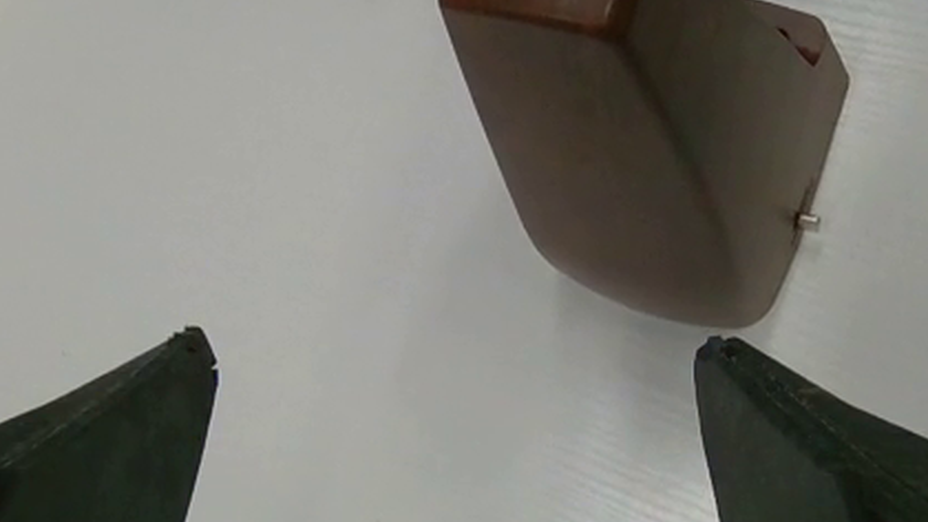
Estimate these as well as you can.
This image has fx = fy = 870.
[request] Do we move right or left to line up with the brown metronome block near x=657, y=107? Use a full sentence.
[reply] Relative to the end effector, the brown metronome block near x=657, y=107 falls on the right.
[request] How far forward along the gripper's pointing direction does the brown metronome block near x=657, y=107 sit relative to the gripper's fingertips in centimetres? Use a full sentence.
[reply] In the gripper's forward direction, the gap from the tips to the brown metronome block near x=657, y=107 measures 5.2 centimeters.
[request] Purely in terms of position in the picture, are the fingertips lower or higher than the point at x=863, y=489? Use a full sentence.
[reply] The fingertips are higher in the picture.
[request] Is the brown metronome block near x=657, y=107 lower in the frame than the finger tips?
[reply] No.
